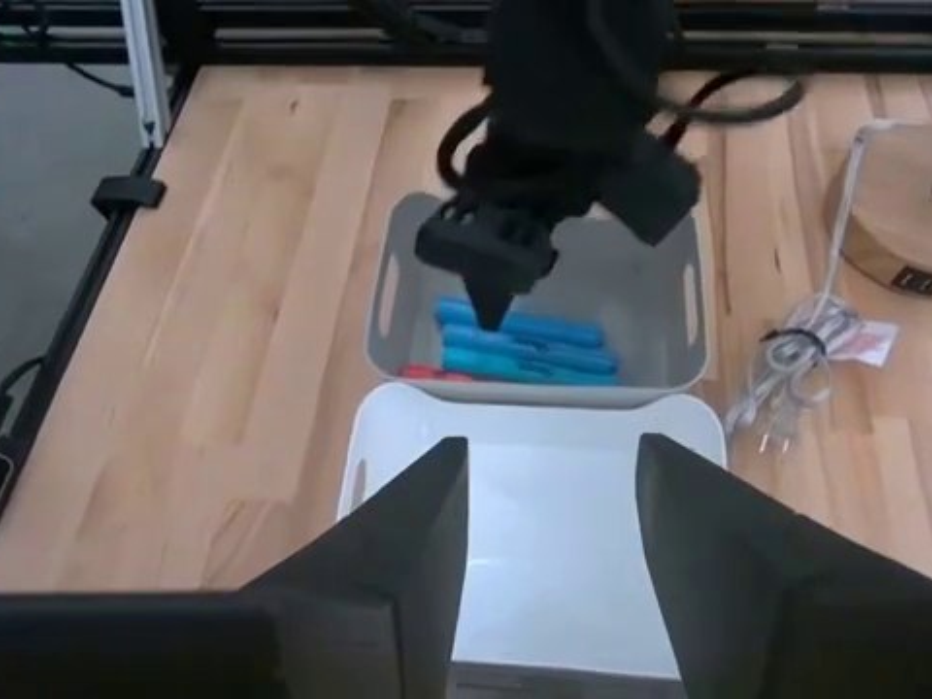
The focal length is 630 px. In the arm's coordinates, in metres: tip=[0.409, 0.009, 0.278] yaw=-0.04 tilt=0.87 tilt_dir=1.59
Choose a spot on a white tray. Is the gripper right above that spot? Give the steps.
White tray: at (542, 484)
Where the gripper would land: (549, 630)
Gap right in the image ≈ -0.001 m
Gap up in the image ≈ 0.085 m
Image right, in the arm's axes = (cos(yaw), sin(yaw)) = (cos(-0.04), sin(-0.04)) = (0.999, -0.040)
Image up, in the arm's axes = (-sin(yaw), cos(yaw)) = (0.040, 0.999)
Move = gap right × image right + gap up × image up = -0.001 × (0.999, -0.040) + 0.085 × (0.040, 0.999) = (0.002, 0.085) m
New position = tip + move = (0.409, 0.009) + (0.002, 0.085) = (0.411, 0.094) m
Distance to move = √(0.002² + 0.085²) = 0.085 m
Lined up (within 0.02 m)? 0.085 ≥ 0.02, so no
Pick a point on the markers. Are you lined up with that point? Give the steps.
Markers: at (523, 350)
Where the gripper would land: (549, 630)
Gap right in the image ≈ -0.012 m
Gap up in the image ≈ 0.171 m
Image right, in the arm's axes = (cos(yaw), sin(yaw)) = (cos(-0.04), sin(-0.04)) = (0.999, -0.040)
Image up, in the arm's axes = (-sin(yaw), cos(yaw)) = (0.040, 0.999)
Move = gap right × image right + gap up × image up = -0.012 × (0.999, -0.040) + 0.171 × (0.040, 0.999) = (-0.005, 0.171) m
New position = tip + move = (0.409, 0.009) + (-0.005, 0.171) = (0.404, 0.180) m
Distance to move = √((-0.005)² + 0.171²) = 0.171 m
Lined up (within 0.02 m)? 0.171 ≥ 0.02, so no
